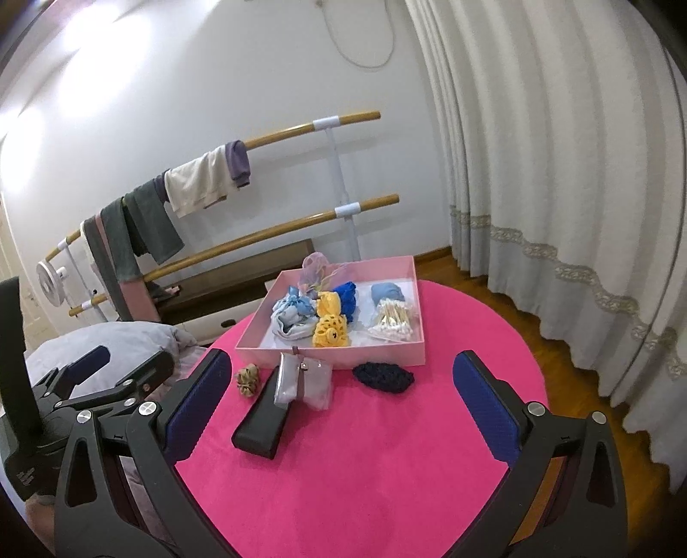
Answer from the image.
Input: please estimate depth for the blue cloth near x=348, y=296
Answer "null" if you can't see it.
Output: 17.5 inches
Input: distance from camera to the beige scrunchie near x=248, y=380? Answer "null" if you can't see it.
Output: 14.0 inches
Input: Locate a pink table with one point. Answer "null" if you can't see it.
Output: x=365, y=472
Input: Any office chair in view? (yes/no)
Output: no
